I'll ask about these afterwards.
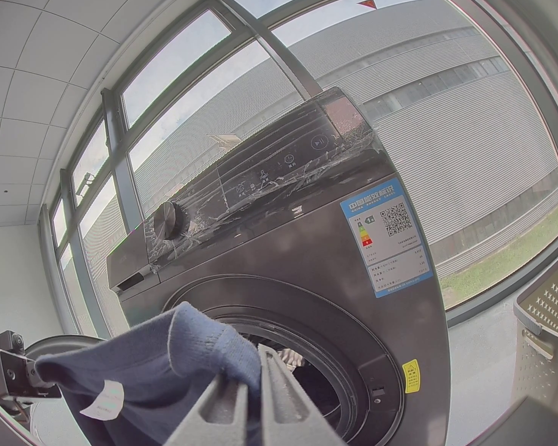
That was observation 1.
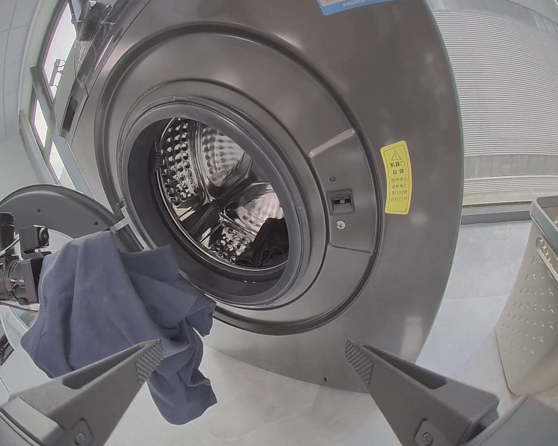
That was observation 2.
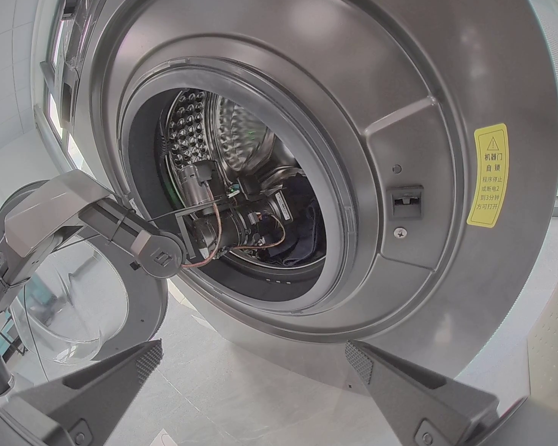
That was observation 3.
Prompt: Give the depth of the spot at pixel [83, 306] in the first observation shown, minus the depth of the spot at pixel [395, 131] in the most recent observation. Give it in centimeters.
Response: 150.6 centimetres

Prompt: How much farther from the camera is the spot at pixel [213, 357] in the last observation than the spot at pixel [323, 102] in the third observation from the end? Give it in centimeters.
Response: 31.8 centimetres

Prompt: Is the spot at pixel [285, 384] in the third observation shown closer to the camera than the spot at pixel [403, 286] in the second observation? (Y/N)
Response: N

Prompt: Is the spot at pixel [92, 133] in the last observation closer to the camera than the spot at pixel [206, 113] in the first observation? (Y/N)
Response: Y

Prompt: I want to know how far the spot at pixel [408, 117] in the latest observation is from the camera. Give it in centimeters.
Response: 8.3 centimetres

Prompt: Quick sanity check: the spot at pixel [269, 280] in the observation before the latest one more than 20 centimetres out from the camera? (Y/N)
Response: Y

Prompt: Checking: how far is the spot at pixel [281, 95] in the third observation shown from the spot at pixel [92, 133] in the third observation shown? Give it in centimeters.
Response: 31.4 centimetres

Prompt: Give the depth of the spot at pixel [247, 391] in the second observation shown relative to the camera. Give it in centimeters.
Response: 40.9 centimetres

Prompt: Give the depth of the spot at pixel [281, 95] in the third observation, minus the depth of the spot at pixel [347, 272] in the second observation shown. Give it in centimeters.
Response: -9.4 centimetres

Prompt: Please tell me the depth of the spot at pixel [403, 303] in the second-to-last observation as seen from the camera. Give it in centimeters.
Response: 18.4 centimetres

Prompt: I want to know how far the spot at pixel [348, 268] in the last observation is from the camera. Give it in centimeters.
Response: 15.7 centimetres

